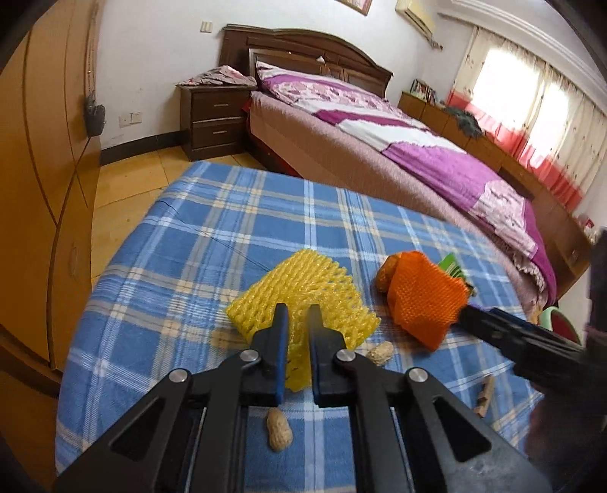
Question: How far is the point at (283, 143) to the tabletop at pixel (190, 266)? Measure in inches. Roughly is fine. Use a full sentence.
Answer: The point at (283, 143) and the tabletop at pixel (190, 266) sit about 46 in from each other.

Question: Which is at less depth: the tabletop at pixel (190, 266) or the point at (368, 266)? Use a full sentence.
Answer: Of the point at (368, 266) and the tabletop at pixel (190, 266), the one nearer the lens is the tabletop at pixel (190, 266).

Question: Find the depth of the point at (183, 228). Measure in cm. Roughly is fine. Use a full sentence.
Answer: Measured from the camera, the point at (183, 228) is 21 cm away.

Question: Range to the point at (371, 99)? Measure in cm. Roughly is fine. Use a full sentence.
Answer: The point at (371, 99) lies at roughly 173 cm from the camera.

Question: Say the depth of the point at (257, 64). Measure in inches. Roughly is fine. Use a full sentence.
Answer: Along the camera's viewing axis, the point at (257, 64) is 50 in out.

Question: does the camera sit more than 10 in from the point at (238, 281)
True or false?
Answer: False.

